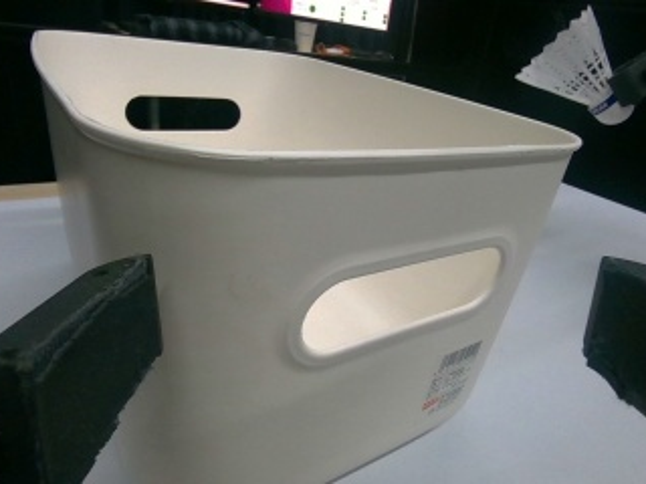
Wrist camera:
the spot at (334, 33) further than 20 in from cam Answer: yes
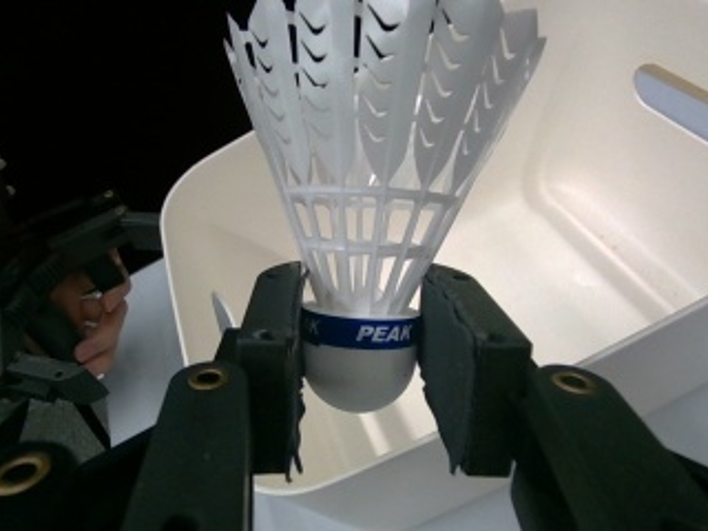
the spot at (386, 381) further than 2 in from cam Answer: yes
